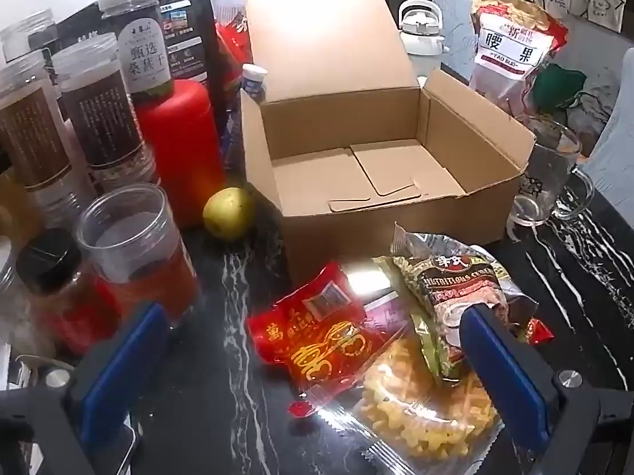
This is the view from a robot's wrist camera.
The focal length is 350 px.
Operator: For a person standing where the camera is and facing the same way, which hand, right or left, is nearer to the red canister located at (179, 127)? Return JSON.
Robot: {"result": "left"}
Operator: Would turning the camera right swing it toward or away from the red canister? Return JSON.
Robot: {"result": "away from"}
